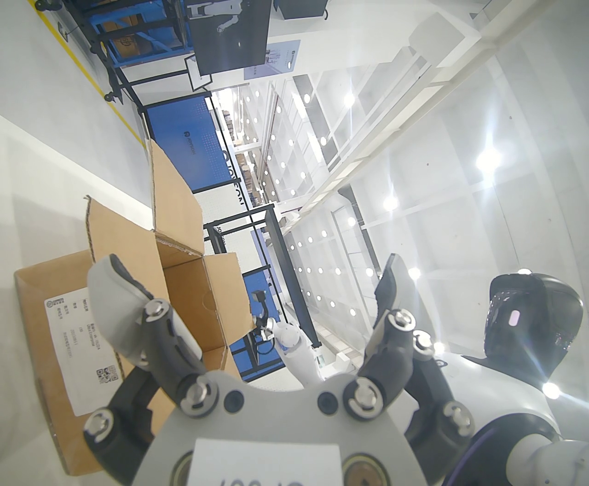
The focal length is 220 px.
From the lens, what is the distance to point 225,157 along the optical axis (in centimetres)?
329.5

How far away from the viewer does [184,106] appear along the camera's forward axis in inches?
126.47

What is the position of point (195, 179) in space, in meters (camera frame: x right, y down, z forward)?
(-1.253, -0.990, 3.198)

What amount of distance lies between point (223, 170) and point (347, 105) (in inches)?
141.59

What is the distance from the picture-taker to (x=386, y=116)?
427.4 centimetres

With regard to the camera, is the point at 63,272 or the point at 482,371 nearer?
the point at 63,272

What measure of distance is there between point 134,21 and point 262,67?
1.683 m

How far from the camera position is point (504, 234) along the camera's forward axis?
3.896m

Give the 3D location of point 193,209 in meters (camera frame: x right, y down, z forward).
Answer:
(-0.178, -0.077, 0.447)

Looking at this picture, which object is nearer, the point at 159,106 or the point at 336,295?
the point at 159,106

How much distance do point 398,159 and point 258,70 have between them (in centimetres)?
362.0

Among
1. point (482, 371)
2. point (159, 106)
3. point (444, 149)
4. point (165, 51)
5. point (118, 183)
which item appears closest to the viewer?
point (482, 371)

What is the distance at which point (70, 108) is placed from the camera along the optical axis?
1449 millimetres

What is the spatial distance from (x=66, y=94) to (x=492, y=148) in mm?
5940

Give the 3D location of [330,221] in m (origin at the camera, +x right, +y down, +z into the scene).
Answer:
(1.537, -0.800, 6.964)

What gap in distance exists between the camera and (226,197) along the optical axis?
3.265 metres

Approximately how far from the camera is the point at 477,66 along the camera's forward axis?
3.355 metres

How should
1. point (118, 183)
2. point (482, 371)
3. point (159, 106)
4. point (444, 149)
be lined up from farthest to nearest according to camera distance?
point (444, 149), point (159, 106), point (118, 183), point (482, 371)

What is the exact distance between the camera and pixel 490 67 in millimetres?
3349

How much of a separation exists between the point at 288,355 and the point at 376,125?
5.126 meters

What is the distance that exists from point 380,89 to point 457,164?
2.122 m

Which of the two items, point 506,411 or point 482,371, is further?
point 482,371

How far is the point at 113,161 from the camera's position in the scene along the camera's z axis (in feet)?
6.399
